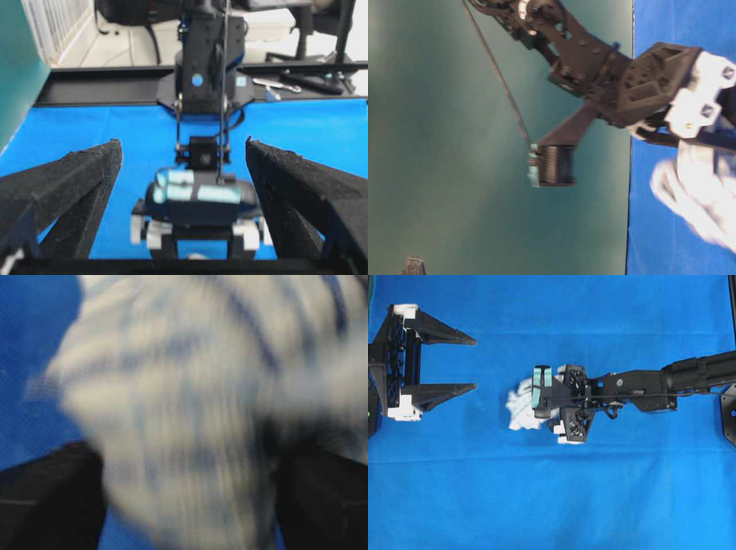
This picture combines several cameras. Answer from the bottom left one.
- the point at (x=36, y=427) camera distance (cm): 18
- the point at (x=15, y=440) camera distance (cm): 18
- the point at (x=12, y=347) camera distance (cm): 18
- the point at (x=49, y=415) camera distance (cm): 18
